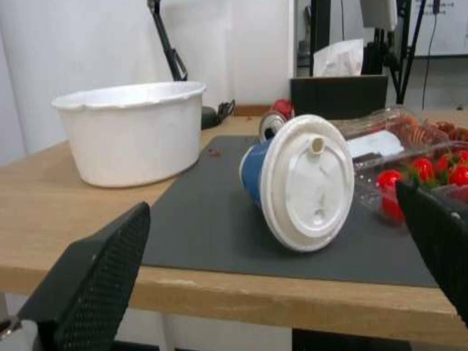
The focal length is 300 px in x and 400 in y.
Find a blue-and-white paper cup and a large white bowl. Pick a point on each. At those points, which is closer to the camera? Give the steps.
Blue-and-white paper cup: at (295, 182), depth ≈ 24.0 cm
Large white bowl: at (131, 129), depth ≈ 37.9 cm
Depths: 24.0 < 37.9
Closer: blue-and-white paper cup
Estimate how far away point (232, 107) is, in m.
0.821
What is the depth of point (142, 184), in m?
0.414
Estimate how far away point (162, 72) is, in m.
0.877
